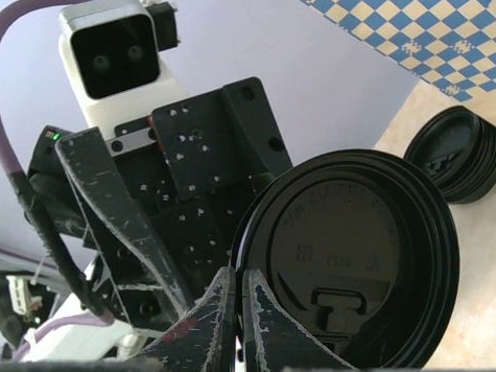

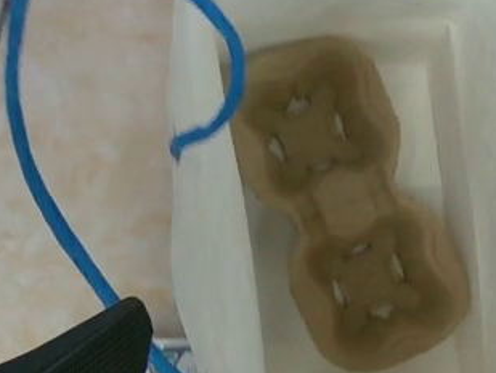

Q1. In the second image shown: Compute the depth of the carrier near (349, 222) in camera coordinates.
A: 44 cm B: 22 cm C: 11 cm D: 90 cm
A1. A

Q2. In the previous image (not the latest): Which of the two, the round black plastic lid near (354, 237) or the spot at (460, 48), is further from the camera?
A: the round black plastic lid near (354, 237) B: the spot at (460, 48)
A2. B

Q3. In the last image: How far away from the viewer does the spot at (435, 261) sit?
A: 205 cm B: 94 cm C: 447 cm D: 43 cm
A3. D

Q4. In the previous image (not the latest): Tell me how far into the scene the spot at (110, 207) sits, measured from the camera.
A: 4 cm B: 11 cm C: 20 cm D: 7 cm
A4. C

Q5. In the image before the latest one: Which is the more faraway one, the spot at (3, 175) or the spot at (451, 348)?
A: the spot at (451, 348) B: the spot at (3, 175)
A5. B

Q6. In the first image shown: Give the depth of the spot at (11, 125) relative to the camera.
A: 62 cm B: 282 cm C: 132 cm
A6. A

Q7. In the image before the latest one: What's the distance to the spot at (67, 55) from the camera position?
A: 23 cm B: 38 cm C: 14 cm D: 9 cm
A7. A

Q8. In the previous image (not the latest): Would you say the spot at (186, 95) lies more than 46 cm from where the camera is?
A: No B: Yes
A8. A

